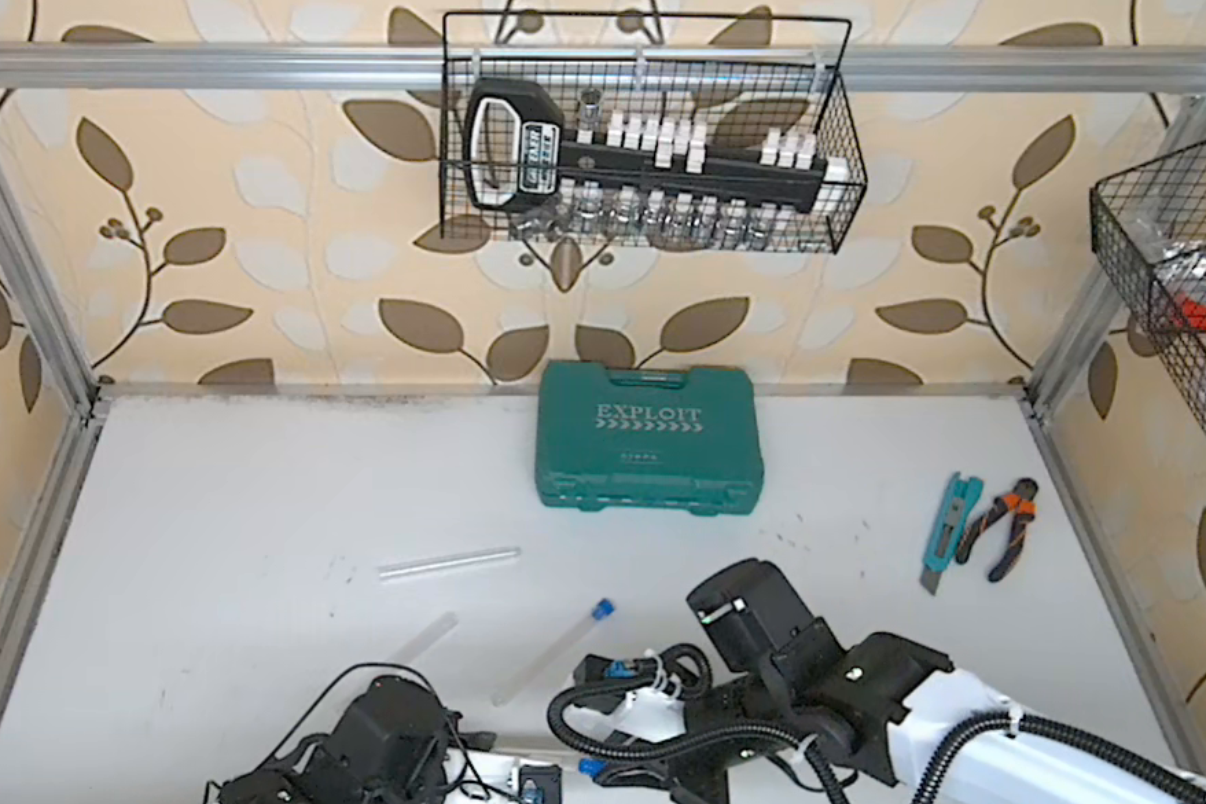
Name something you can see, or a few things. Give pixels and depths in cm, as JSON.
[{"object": "teal utility knife", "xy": [958, 500], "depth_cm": 111.2}, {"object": "green plastic tool case", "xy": [705, 455], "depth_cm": 111.0}]
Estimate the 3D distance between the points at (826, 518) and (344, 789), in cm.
66.8
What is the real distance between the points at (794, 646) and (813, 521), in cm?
48.6
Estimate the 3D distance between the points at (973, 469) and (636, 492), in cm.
39.4
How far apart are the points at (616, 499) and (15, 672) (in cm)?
63.4
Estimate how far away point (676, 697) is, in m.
0.698
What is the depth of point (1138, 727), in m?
0.961
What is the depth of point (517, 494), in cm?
112.3
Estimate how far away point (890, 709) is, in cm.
58.0
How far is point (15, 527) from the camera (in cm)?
114.5
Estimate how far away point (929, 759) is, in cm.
55.8
